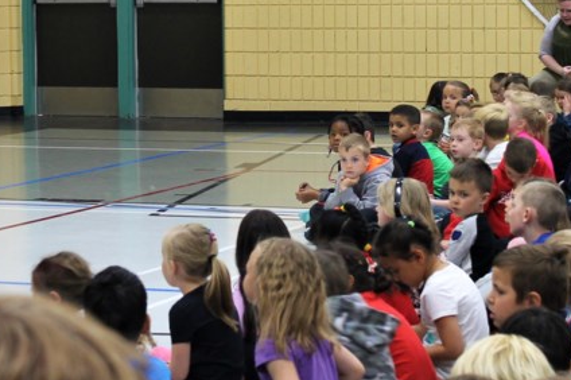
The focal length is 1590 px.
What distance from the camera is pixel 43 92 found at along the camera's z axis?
1567 cm

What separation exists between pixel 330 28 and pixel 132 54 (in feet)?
6.88

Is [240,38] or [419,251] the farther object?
[240,38]

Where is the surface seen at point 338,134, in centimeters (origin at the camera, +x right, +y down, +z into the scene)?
(27, -29, 826)

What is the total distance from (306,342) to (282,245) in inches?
10.1

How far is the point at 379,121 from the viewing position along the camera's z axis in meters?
14.3

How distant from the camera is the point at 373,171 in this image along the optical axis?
741 centimetres

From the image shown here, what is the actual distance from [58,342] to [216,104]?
553 inches

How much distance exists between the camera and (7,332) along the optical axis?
1195mm

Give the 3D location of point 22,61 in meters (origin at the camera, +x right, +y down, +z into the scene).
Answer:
(-2.58, -1.26, 15.49)

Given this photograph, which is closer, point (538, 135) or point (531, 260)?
point (531, 260)

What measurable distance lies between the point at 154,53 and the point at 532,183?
32.9ft

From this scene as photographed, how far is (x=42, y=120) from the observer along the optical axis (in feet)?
50.2

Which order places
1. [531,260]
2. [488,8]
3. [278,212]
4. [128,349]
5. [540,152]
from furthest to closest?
1. [488,8]
2. [278,212]
3. [540,152]
4. [531,260]
5. [128,349]

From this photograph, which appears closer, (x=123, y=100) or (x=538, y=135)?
(x=538, y=135)

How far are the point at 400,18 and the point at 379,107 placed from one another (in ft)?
2.72

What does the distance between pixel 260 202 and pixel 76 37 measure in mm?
5990

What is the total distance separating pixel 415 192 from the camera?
5.55 meters

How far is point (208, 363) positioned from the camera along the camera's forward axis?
484 cm

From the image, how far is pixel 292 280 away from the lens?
4.10 m

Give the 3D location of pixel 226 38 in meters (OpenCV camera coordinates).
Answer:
(-0.54, -1.41, 14.75)

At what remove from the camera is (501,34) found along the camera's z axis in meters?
13.9

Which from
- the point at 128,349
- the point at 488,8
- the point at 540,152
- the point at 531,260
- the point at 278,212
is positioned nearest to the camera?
the point at 128,349
